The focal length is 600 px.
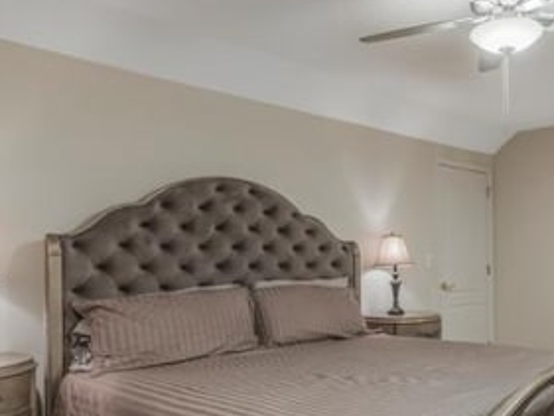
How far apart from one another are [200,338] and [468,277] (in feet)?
10.5

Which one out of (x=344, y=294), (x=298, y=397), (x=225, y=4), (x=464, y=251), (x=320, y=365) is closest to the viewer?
(x=298, y=397)

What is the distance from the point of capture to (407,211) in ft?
16.2

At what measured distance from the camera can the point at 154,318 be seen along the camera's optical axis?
309 centimetres

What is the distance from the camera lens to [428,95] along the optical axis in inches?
181

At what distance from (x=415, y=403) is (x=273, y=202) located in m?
2.25

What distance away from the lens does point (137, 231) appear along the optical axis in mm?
3429

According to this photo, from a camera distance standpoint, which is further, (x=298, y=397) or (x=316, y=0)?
(x=316, y=0)

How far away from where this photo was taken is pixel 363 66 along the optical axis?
3998 mm

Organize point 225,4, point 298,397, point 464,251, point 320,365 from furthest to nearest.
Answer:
point 464,251, point 225,4, point 320,365, point 298,397

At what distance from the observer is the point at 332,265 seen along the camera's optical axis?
4.21 metres

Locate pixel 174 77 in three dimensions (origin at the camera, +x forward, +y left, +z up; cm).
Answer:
(378, 56, 75)

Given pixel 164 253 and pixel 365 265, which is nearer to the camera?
pixel 164 253

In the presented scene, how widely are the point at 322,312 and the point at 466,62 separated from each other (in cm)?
186

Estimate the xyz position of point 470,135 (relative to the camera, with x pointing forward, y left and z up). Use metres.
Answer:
(5.41, -1.80, 0.69)

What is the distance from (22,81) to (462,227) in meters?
3.76

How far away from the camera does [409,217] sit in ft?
16.2

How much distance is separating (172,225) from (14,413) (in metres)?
1.23

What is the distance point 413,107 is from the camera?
15.9 ft

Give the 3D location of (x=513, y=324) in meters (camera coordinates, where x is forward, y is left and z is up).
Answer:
(5.52, -2.32, -1.15)

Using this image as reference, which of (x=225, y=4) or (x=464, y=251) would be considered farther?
(x=464, y=251)

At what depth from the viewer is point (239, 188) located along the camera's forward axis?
3864 mm

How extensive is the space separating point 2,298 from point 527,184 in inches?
174
